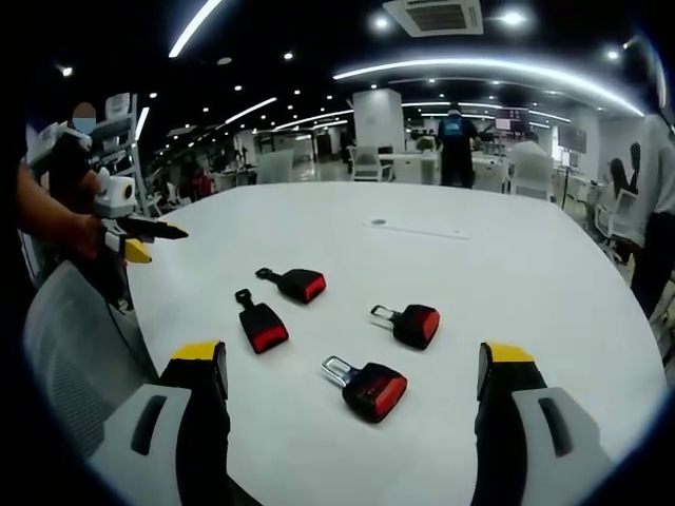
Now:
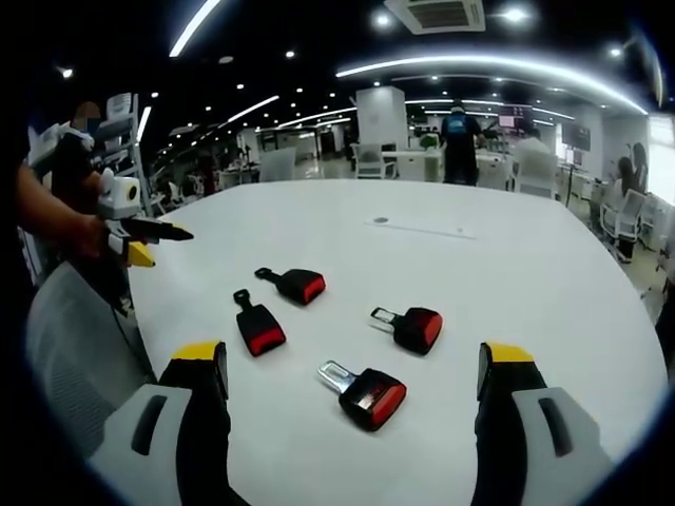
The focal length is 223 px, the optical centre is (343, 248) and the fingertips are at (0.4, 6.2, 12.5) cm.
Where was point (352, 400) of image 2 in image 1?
[355, 393]
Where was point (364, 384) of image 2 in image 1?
[366, 377]
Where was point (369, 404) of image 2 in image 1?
[372, 396]
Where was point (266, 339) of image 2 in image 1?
[269, 337]
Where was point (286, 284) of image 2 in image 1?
[287, 283]
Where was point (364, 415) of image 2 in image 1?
[367, 407]
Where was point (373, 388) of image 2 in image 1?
[375, 381]
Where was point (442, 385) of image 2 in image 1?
[441, 378]
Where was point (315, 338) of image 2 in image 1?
[317, 335]
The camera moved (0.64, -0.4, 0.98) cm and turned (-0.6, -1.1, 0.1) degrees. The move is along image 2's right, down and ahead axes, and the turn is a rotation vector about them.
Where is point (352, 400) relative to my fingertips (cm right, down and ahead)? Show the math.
In image 1: (355, 393)
Lens distortion: too large to triangulate
Estimated depth ≈ 16.0 cm
Right of the camera ≈ 0.7 cm
Down from the camera ≈ 13.2 cm
Offset = (right, down, depth) - fingertips = (0.7, 13.2, 16.0) - (0.4, 6.2, 12.5) = (0.3, 7.0, 3.5) cm
Would closing now pinch that exact spot? no
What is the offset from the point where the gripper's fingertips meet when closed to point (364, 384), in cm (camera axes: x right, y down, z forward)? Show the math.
In image 1: (366, 377)
Lens distortion: too large to triangulate
Estimated depth ≈ 17.3 cm
Right of the camera ≈ 1.8 cm
Down from the camera ≈ 12.2 cm
Offset = (right, down, depth) - fingertips = (1.8, 12.2, 17.3) - (0.4, 6.2, 12.5) = (1.4, 6.0, 4.8) cm
Would closing now pinch that exact spot? no
